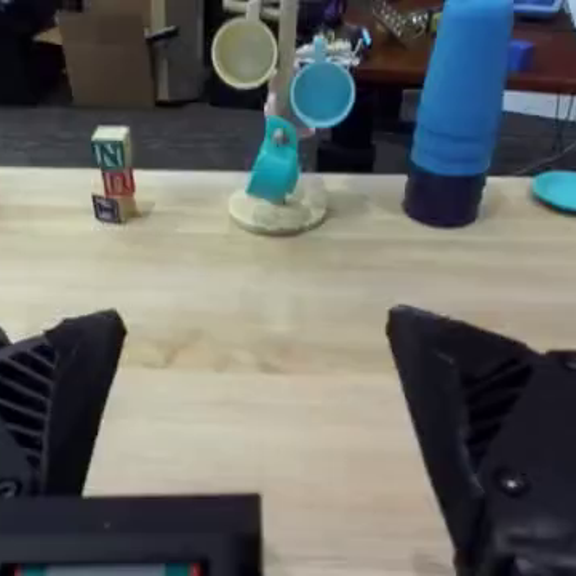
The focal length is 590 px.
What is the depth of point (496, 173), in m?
2.541
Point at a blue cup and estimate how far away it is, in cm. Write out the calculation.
Pixel: (320, 85)
Endpoints: (298, 73), (353, 101)
Span in the image = sqrt((353 - 298)^2 + (101 - 73)^2) = 62 px
Physical span: about 5.4 cm
Distance = focal length * physical span / span in the image = 590 * 5.4 / 62 = 51.4 cm
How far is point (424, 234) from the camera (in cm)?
56.0
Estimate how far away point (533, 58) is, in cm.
135.1
